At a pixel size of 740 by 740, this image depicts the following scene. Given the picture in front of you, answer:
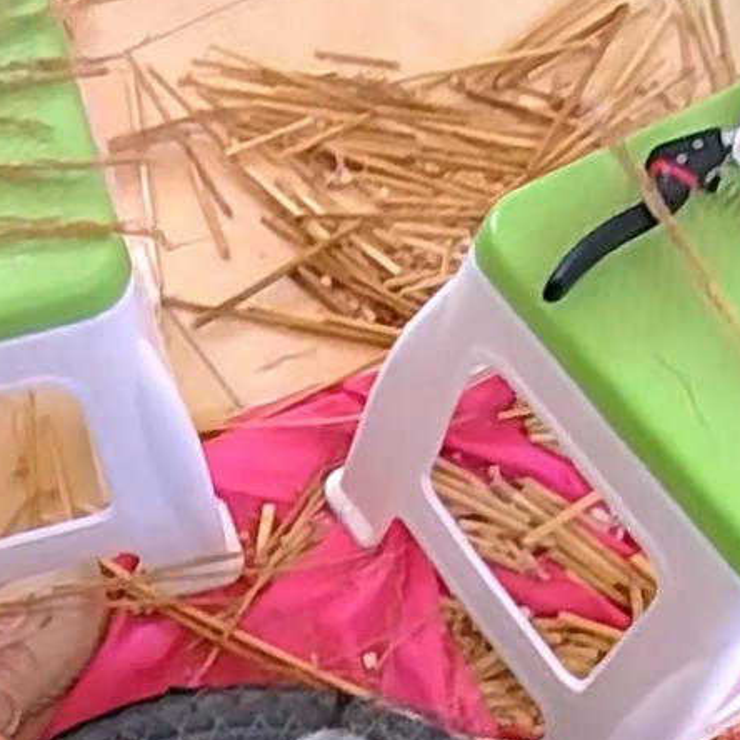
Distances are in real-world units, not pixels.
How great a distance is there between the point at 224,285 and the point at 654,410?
0.497 meters

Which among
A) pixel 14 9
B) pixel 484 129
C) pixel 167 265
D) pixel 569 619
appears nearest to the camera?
pixel 14 9

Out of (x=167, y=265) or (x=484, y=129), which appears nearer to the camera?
(x=167, y=265)

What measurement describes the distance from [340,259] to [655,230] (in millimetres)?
429

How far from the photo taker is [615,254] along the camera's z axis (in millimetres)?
547

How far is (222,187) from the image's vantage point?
985 millimetres

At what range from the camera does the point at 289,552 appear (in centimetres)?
80.2

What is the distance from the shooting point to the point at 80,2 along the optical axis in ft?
3.565

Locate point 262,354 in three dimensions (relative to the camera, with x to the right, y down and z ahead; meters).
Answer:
(-0.089, -0.012, 0.907)

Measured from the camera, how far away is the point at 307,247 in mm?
952

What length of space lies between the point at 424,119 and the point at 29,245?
57.1cm

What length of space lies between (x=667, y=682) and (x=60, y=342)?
0.348 meters

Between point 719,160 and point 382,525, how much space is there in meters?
0.339

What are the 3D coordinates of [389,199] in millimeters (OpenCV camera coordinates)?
(14, -146, 988)

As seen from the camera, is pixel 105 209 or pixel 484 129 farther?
pixel 484 129

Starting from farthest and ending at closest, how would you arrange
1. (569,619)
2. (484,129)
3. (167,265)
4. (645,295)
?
(484,129)
(167,265)
(569,619)
(645,295)

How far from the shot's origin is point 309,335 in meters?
0.923

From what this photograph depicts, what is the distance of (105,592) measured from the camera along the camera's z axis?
743 mm

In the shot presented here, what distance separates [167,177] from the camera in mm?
993

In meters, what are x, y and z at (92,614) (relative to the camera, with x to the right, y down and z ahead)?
(-0.191, 0.168, 0.739)

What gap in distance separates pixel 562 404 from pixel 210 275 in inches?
17.82

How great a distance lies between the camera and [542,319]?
0.540 metres

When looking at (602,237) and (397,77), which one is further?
(397,77)
